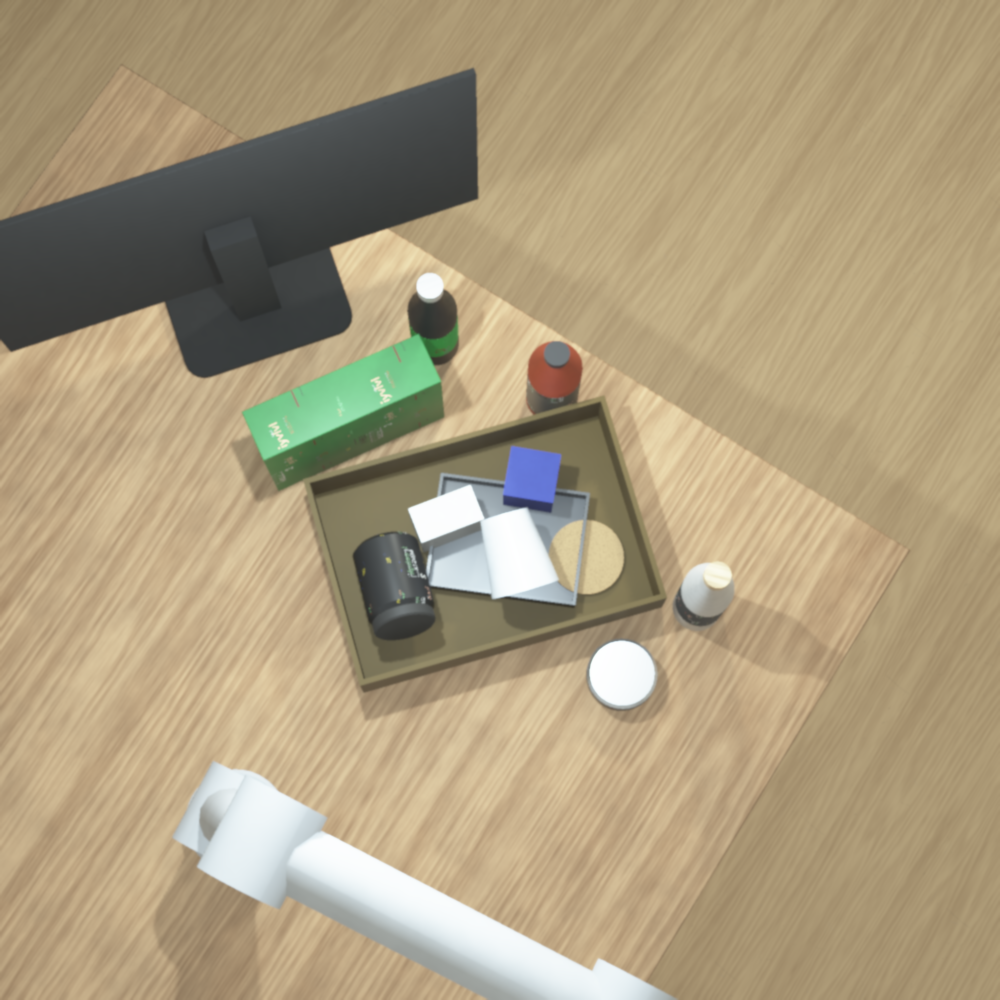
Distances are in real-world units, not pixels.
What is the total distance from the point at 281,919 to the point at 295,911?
0.019m

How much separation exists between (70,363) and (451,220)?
3.725 ft

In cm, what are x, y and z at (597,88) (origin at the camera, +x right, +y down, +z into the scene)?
(17.4, -73.5, 353.8)

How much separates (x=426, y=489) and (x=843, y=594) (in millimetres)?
531

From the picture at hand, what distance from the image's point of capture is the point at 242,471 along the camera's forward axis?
2.468 m

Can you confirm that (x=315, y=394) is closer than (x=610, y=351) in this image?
Yes

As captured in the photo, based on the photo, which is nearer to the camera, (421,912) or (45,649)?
(421,912)

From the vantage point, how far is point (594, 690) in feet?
7.808

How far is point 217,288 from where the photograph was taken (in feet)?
8.225

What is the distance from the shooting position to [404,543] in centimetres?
237.1

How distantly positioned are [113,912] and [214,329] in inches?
28.59

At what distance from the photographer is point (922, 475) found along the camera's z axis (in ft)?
11.136

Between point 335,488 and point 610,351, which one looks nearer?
point 335,488

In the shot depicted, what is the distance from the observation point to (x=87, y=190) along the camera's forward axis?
8.346 feet

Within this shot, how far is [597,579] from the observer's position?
2.432 metres

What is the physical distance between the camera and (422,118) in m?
2.147

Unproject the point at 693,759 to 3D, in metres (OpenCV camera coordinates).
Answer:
(0.234, 0.314, 2.397)
